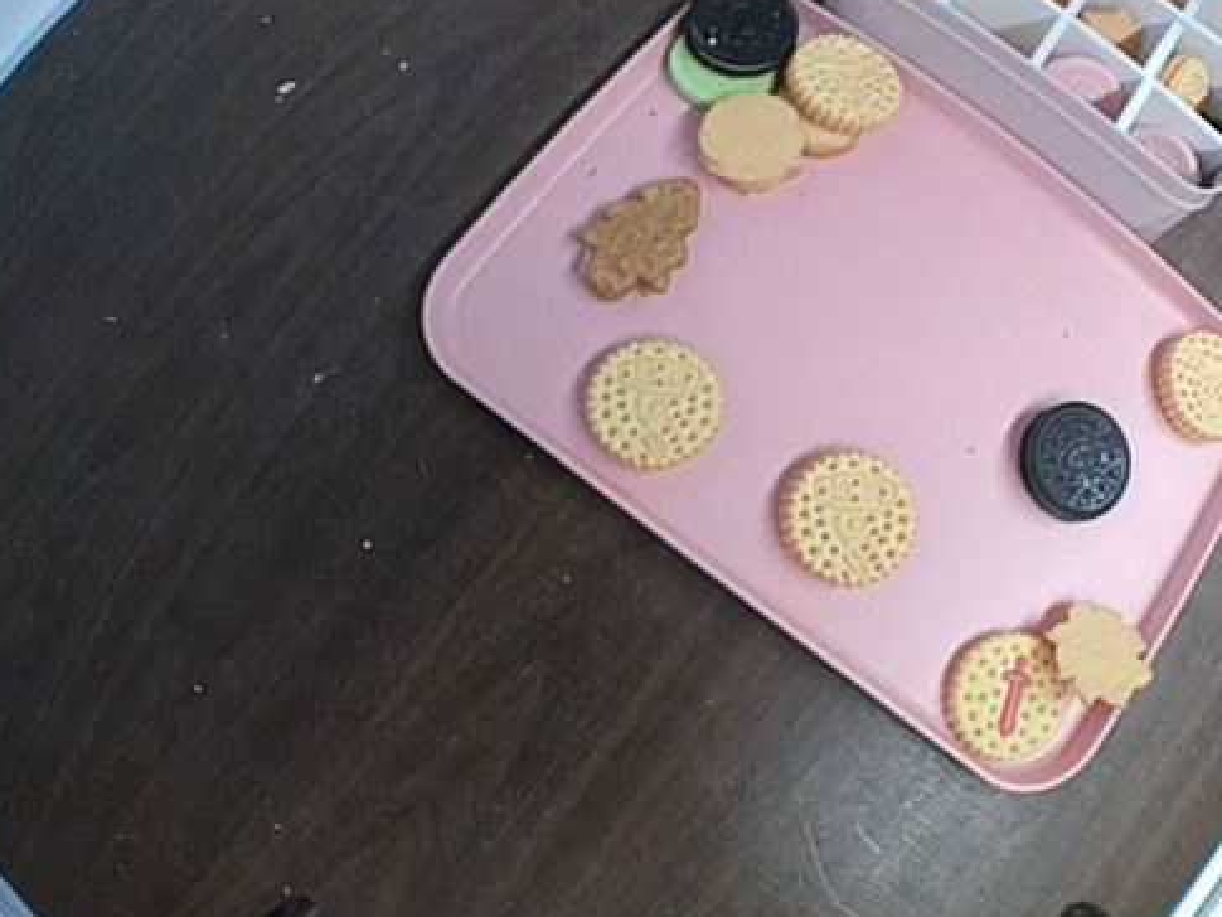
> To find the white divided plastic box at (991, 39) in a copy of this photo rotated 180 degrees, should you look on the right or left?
left
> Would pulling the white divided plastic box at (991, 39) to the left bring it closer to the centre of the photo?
yes
